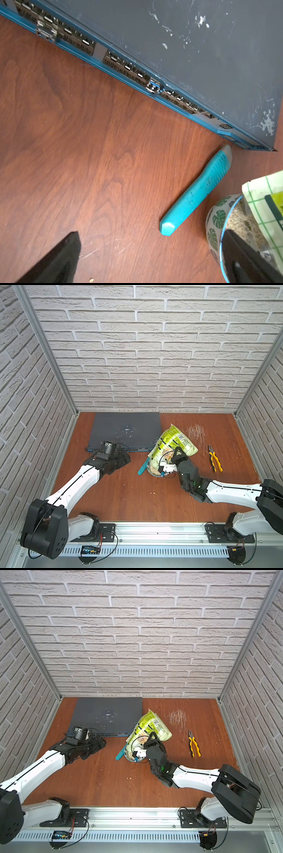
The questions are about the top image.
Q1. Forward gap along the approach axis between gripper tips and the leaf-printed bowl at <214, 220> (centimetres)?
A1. 8.4

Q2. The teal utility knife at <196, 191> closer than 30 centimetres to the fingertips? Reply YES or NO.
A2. YES.

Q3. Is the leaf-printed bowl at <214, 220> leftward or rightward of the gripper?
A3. right

